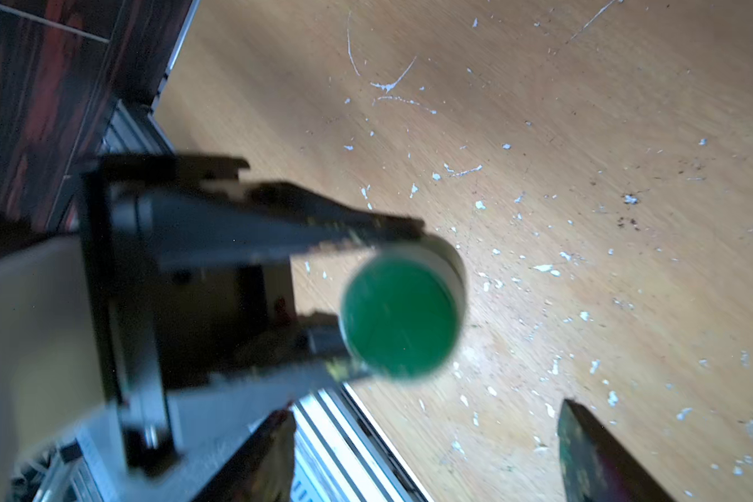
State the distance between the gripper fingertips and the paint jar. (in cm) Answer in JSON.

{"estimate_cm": 3}

